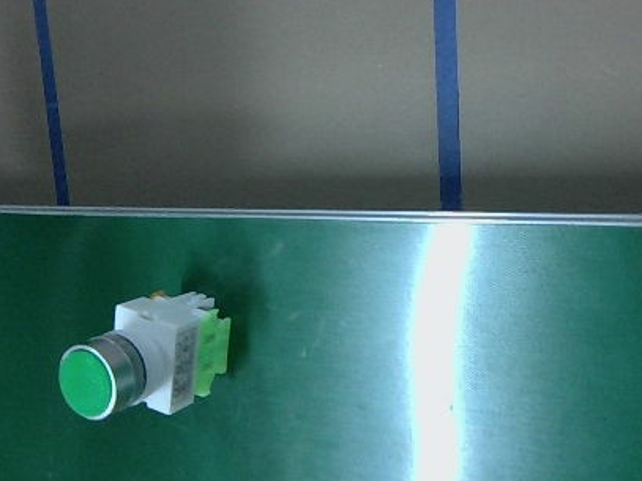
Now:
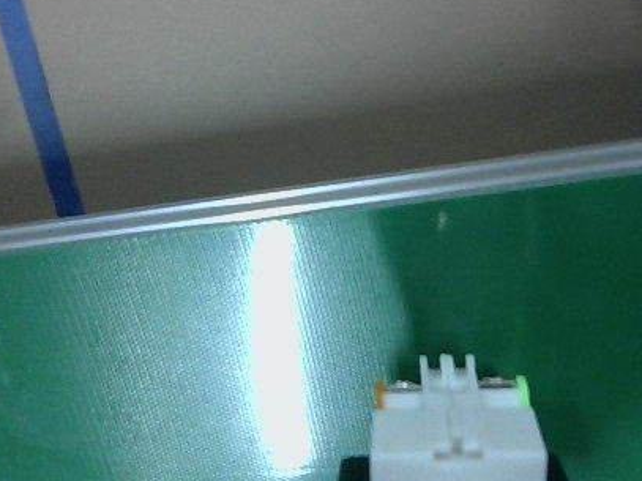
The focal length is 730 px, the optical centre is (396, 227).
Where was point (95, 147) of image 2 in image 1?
[482, 172]
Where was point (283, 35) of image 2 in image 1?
out of view
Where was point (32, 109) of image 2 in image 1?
[443, 138]
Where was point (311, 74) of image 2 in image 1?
out of view
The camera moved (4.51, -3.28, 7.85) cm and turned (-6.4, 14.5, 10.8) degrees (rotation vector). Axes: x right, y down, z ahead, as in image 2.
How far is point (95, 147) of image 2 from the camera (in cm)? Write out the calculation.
In image 1: (482, 172)
Lens distortion: small
Without the rotation = (482, 172) rotated by (6.4, -14.5, -10.8) degrees = (277, 91)
Disparity in x = 277 - 95 = 182 px
Pixels from centre = 277 - 396 = -119 px
Depth = (focal length * move right - pixels from centre * move ahead) / disparity = (730 * 4.51 - (-119) * 7.85) / 182 = (3292.3 - (-934.15)) / 182 = 4226.45 / 182 = 23.2 cm
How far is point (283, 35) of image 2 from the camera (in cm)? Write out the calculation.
In image 1: out of view, so can't triangulate
Depth ≈ 21.3 cm
